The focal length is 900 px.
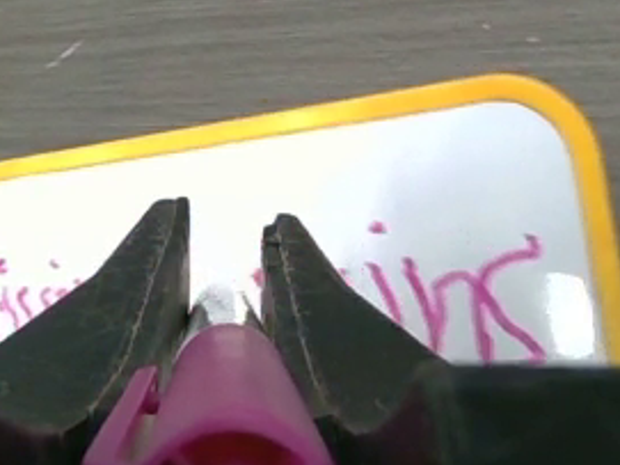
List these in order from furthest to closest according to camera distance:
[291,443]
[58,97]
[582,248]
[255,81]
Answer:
[58,97] > [255,81] > [582,248] > [291,443]

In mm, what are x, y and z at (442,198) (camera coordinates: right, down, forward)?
(29, -8, 205)

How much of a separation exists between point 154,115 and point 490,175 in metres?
0.264

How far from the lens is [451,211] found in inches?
8.08

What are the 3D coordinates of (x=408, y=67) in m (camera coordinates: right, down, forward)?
(0.041, -0.070, 0.380)

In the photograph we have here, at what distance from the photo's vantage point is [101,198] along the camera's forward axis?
0.798 feet

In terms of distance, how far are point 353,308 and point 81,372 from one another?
0.033 meters

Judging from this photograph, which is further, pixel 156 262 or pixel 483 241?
pixel 483 241

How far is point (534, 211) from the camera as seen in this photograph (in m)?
0.198

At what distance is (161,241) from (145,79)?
33.6 centimetres

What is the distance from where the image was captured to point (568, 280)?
7.85 inches

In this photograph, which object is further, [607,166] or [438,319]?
[607,166]

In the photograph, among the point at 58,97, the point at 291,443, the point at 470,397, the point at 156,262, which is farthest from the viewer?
the point at 58,97

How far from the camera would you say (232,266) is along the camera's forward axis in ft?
0.762

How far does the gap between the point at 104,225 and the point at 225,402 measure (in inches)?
7.39

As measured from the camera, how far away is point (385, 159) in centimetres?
20.8

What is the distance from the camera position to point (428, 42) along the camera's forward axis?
0.380 m

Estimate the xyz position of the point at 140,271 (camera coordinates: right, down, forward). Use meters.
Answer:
(-0.021, 0.005, 0.112)

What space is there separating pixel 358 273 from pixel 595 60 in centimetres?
17.7

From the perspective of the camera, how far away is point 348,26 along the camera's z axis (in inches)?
15.77

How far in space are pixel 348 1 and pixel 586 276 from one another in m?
0.240

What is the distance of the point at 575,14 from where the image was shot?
354 millimetres
